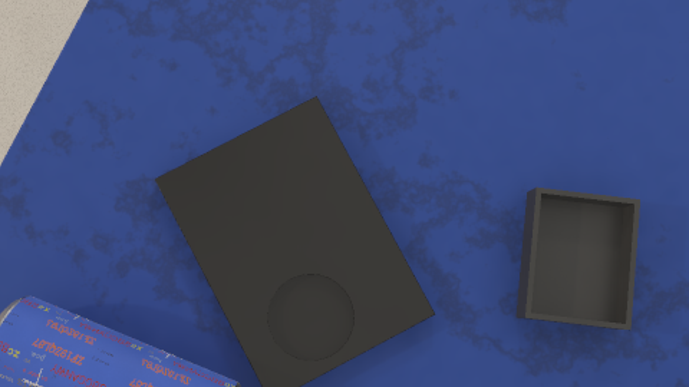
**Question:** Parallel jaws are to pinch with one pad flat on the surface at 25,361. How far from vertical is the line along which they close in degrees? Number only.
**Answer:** 6

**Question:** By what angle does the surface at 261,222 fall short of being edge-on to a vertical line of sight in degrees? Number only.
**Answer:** 90

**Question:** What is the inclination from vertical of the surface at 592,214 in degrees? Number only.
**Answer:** 90

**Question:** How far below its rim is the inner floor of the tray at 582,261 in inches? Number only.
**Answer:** 0.5

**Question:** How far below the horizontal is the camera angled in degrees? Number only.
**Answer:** 79

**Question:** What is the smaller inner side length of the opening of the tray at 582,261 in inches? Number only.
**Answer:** 2.1

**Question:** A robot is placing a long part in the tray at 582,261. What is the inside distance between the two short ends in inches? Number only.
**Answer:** 2.7

